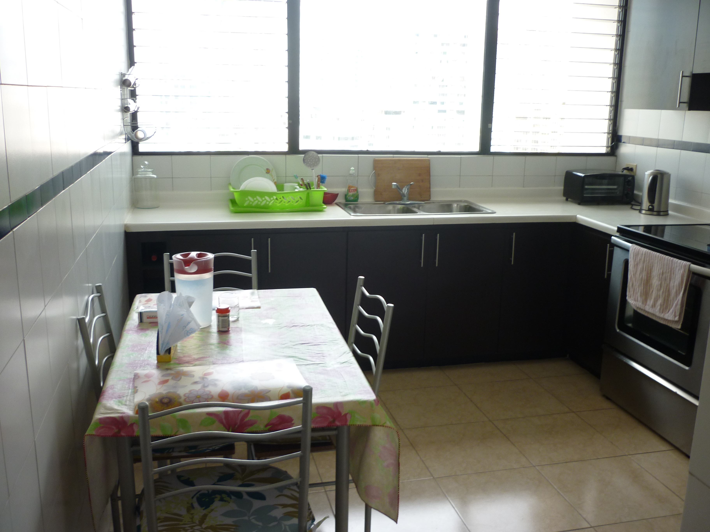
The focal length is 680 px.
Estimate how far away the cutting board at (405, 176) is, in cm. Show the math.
Edges: (375, 179), (430, 179)
Real size ≈ 33.1 cm
Apparent size = 430 − 375 = 55 px
Distance from the camera = focal length × real size ÷ apparent size = 680 × 33.1 ÷ 55 = 409.2 cm
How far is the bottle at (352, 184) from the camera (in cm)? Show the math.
Edges: (351, 167), (351, 202)
Real size ≈ 20.9 cm
Apparent size = 202 − 167 = 35 px
Distance from the camera = focal length × real size ÷ apparent size = 680 × 20.9 ÷ 35 = 406.1 cm
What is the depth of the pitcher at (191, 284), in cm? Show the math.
Edges: (201, 251), (201, 327)
Real size ≈ 25.1 cm
Apparent size = 327 − 251 = 76 px
Distance from the camera = focal length × real size ÷ apparent size = 680 × 25.1 ÷ 76 = 224.6 cm
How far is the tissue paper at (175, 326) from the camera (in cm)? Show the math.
Edges: (165, 291), (165, 353)
Real size ≈ 18.0 cm
Apparent size = 353 − 291 = 62 px
Distance from the camera = focal length × real size ÷ apparent size = 680 × 18.0 ÷ 62 = 197.4 cm
